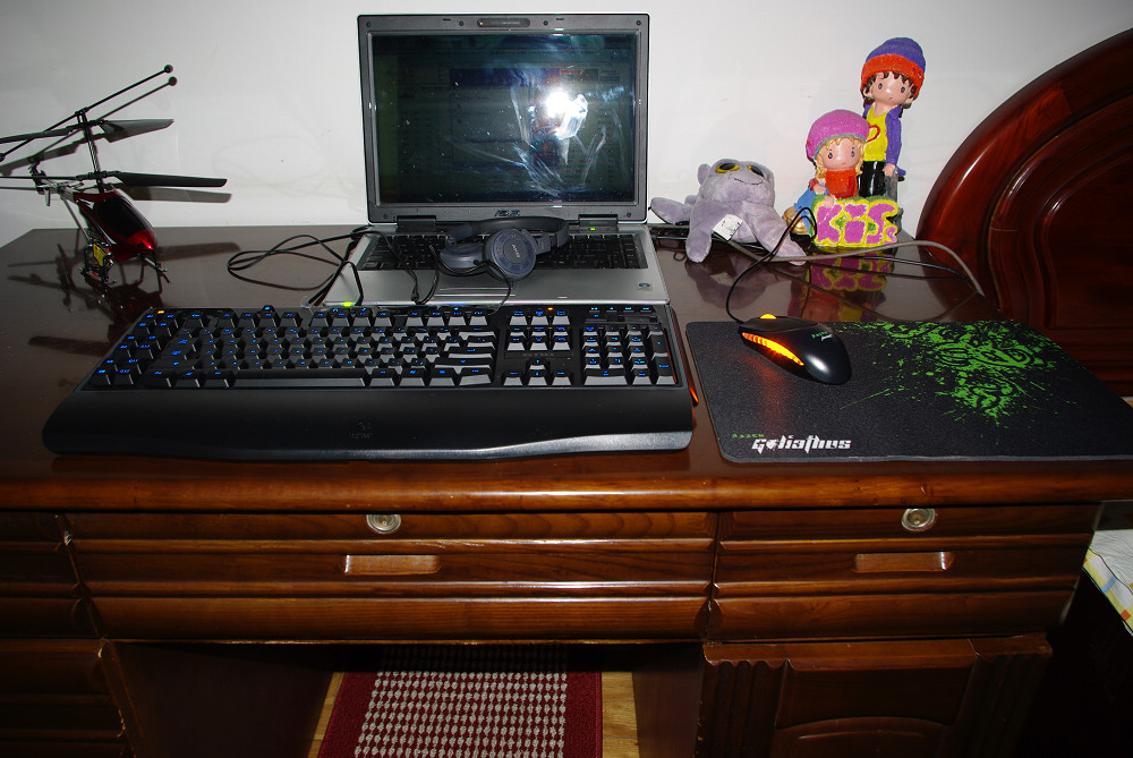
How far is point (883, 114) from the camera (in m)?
1.00
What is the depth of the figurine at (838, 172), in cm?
104.8
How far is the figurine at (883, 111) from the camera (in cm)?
103.3
